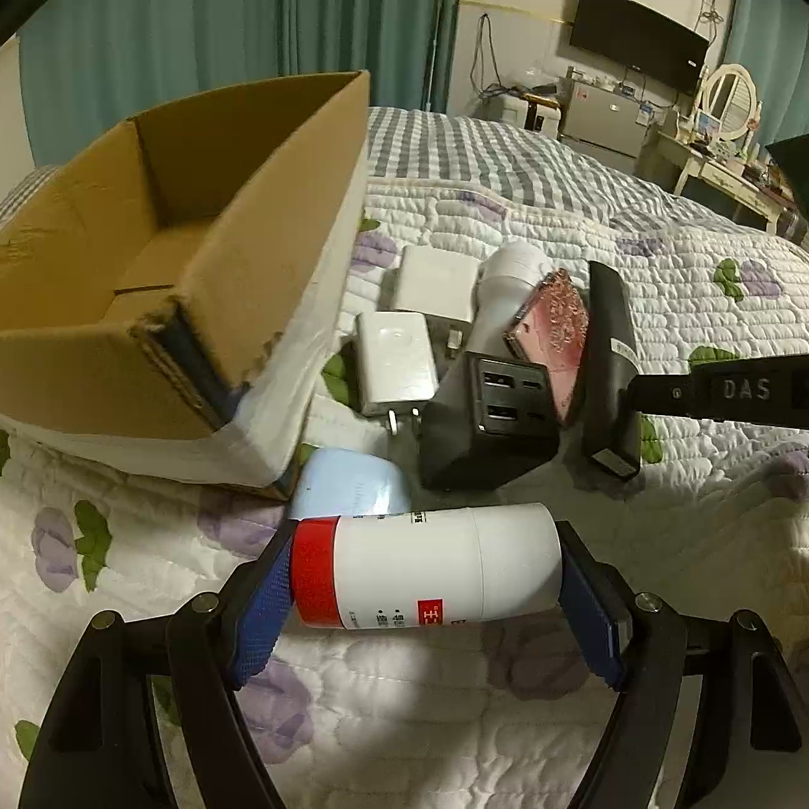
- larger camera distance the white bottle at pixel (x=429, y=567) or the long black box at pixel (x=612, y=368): the long black box
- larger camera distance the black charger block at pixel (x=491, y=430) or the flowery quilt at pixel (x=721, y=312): the flowery quilt
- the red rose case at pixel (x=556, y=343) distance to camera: 19.0 centimeters
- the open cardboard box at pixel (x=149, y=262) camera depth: 21.0 centimeters
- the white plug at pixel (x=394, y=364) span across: 4.0 centimeters
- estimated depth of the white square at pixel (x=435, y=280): 21.6 centimeters
